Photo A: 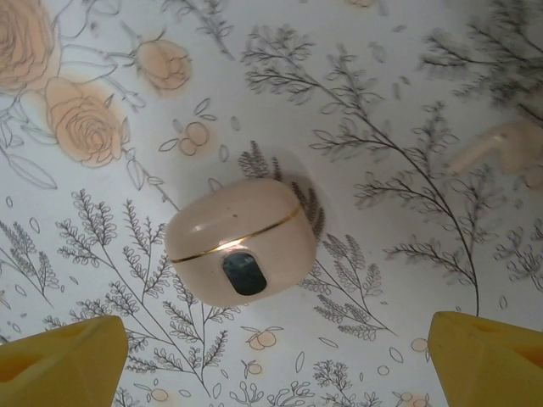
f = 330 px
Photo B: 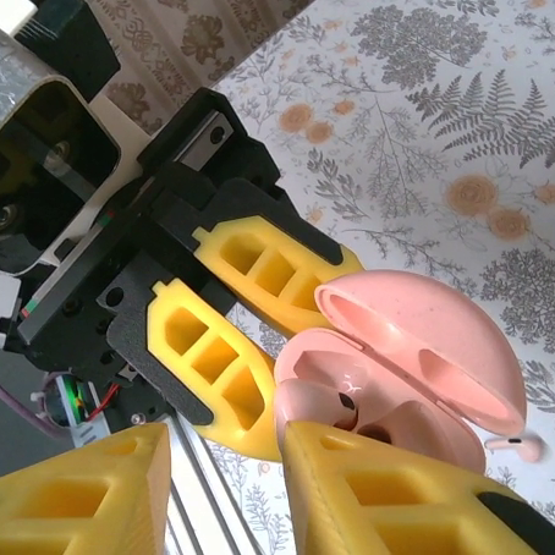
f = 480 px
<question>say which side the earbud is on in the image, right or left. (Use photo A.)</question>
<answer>right</answer>
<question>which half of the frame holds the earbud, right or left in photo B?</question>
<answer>right</answer>
